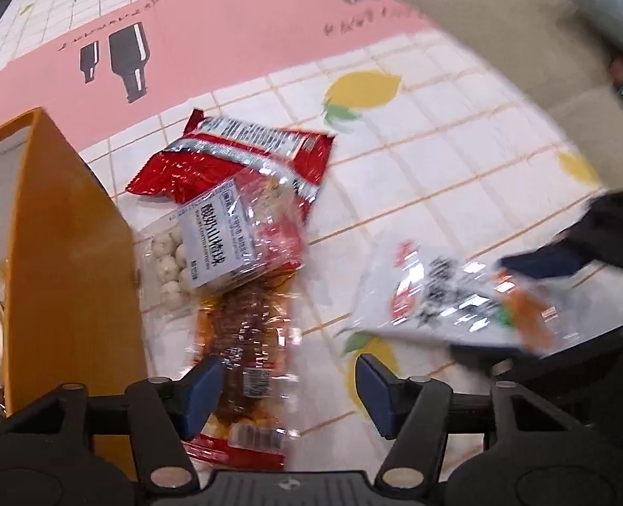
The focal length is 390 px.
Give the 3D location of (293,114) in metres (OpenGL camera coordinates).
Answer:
(-0.012, 0.104, -0.284)

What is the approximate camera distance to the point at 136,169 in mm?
268

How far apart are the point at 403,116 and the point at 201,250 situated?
180 mm

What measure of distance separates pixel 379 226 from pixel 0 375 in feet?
0.87

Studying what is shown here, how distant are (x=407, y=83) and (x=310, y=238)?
0.17m

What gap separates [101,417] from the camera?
0.262ft

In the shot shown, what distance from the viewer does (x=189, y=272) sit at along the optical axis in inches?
7.96

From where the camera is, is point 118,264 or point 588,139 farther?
point 588,139

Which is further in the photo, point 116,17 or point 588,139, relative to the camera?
point 116,17

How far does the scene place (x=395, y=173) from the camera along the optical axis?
0.832 ft

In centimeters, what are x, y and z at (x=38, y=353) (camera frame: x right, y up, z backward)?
(-9.0, -3.3, -10.4)

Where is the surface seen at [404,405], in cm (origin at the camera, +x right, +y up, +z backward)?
(2.6, -4.1, -10.0)

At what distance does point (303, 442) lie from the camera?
0.590 ft

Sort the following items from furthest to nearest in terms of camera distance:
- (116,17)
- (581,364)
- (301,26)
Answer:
(116,17)
(301,26)
(581,364)

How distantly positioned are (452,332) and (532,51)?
0.34 meters

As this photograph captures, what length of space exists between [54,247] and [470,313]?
0.20m

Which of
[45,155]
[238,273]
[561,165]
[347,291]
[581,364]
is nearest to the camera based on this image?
[581,364]

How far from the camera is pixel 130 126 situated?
0.29 meters

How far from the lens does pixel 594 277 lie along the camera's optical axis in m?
0.21

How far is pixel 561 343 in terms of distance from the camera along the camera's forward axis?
19.3 centimetres

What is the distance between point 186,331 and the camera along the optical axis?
20.9 centimetres

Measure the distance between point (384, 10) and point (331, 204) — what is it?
0.26 metres

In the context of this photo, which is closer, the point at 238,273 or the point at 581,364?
the point at 581,364
